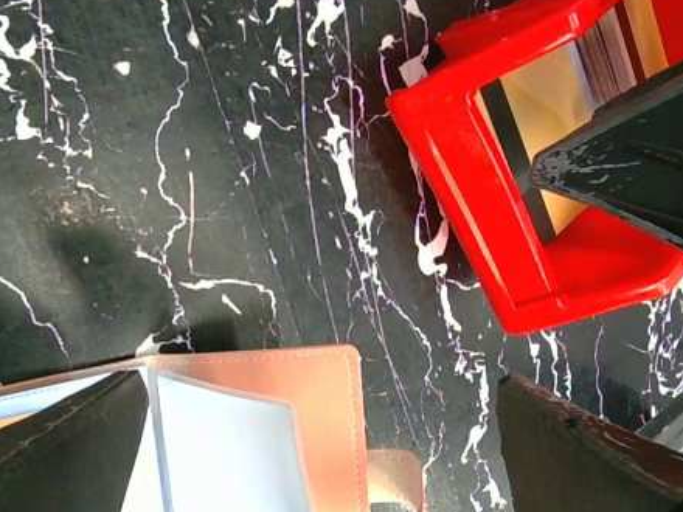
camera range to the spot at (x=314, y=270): 24.5 centimetres
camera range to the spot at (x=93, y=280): 19.9 centimetres
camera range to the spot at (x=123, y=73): 20.0 centimetres
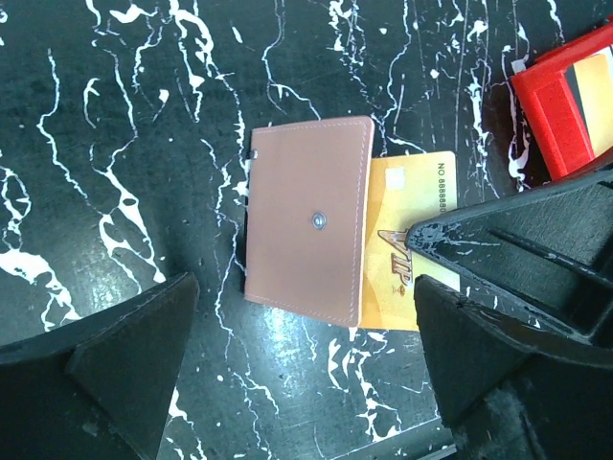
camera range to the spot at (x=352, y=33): 25.2 centimetres
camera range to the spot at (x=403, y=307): 18.4 centimetres
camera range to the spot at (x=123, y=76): 21.2 centimetres
